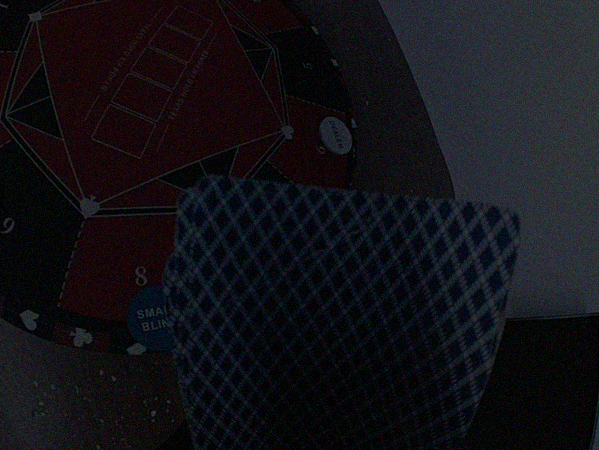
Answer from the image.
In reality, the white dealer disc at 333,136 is 4.8 centimeters wide.
